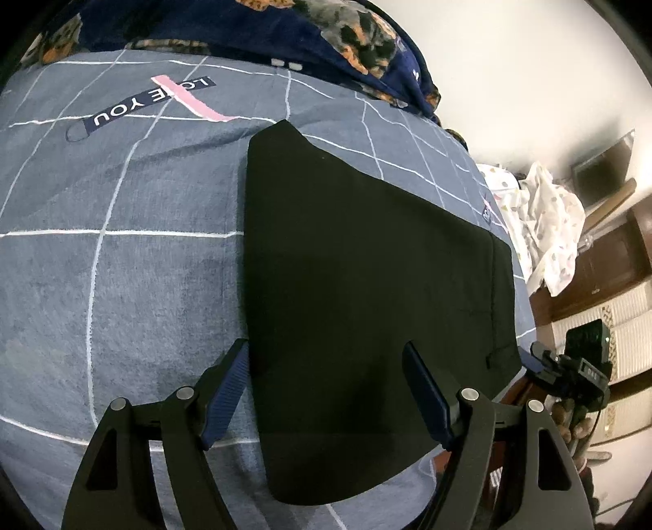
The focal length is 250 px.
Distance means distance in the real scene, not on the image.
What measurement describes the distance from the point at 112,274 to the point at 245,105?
0.190m

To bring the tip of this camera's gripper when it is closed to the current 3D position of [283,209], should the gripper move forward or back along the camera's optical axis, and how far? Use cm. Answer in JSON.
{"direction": "forward", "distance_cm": 3.0}

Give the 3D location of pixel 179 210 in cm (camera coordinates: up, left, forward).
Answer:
(4.0, 9.4, 13.8)

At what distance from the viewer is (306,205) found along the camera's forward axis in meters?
0.167

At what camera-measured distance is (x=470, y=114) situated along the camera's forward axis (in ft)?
1.922

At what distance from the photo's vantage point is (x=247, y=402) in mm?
119

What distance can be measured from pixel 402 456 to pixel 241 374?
0.381ft

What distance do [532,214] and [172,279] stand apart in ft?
3.876

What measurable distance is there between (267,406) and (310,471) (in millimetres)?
46

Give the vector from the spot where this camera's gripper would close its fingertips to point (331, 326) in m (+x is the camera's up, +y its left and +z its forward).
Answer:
(0.004, -0.003, 0.013)

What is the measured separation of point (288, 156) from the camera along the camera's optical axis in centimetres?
18.4

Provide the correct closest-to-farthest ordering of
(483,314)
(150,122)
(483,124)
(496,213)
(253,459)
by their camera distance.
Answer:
(253,459)
(150,122)
(483,314)
(496,213)
(483,124)

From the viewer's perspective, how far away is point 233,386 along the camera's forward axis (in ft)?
0.273

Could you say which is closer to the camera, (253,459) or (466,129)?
(253,459)

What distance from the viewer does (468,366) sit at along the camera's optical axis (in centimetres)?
17.7

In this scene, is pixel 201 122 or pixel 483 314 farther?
pixel 483 314

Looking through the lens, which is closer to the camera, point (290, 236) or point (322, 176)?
point (290, 236)

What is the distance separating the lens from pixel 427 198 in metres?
0.296

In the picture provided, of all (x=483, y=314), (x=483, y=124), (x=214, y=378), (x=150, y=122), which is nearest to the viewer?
(x=214, y=378)

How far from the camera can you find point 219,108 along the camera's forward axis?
0.177 meters

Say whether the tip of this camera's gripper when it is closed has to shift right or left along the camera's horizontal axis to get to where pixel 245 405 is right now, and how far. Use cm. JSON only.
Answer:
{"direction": "left", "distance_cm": 4.4}

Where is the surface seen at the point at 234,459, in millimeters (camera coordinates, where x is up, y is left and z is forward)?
(-101, 49, 102)

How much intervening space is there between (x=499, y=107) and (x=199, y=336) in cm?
95.7

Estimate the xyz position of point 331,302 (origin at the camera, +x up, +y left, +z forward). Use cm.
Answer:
(-1.7, -0.4, 14.8)

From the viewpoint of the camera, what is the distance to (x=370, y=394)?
0.449 feet

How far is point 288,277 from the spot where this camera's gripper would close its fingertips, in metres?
0.042
